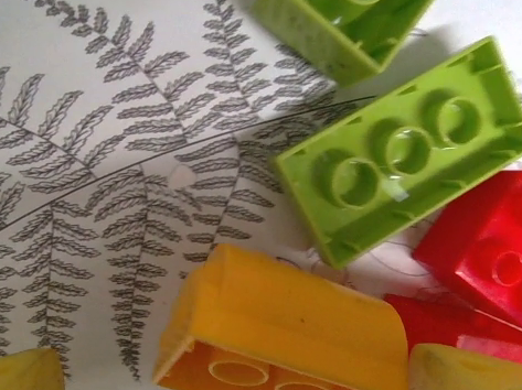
Compute the depth of the green brick at (389, 164) in camera coordinates. Give it in inches. A rough figure will do. Spell it out.

Four inches

